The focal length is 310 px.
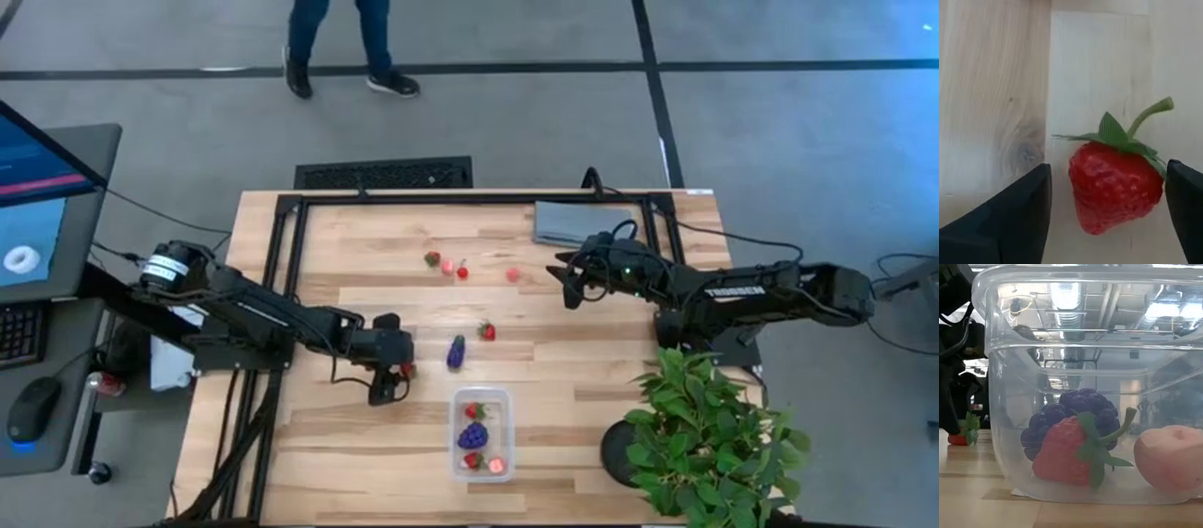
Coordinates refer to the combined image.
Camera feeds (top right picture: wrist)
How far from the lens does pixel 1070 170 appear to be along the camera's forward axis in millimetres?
103

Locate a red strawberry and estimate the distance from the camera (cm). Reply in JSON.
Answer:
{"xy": [1115, 188], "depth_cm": 9.3}

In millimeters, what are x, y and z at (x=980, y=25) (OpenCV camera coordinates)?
(-38, -45, 129)

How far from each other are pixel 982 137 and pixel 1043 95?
2.9 centimetres

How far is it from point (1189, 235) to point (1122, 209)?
0.067 feet

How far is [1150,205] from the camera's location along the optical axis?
0.317 feet

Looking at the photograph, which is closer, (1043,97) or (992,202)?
(992,202)

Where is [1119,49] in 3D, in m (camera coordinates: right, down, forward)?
(0.021, -0.036, 0.130)

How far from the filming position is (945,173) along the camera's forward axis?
118 mm

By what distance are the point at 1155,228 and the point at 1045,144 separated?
54 millimetres

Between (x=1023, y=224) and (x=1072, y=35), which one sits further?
(x=1072, y=35)

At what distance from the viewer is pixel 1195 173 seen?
9.4 cm

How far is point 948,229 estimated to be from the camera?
0.208 ft

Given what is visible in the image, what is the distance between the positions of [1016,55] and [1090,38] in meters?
0.032

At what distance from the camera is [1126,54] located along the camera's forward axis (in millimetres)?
130

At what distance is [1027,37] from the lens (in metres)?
0.129

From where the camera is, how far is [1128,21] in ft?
0.435

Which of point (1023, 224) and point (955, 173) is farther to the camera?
point (955, 173)
